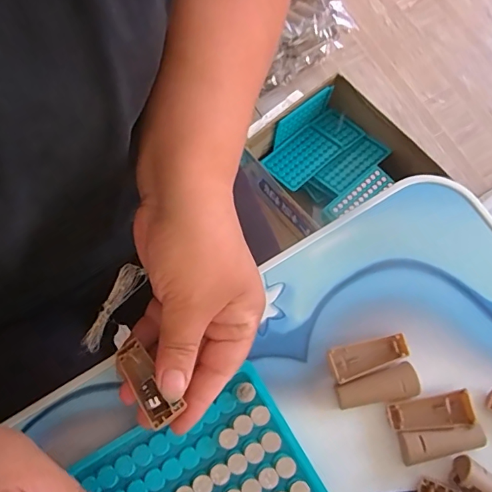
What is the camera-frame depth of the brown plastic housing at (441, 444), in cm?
26.8
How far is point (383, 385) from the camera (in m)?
0.27
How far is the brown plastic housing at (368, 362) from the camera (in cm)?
28.3
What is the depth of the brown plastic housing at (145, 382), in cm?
25.2
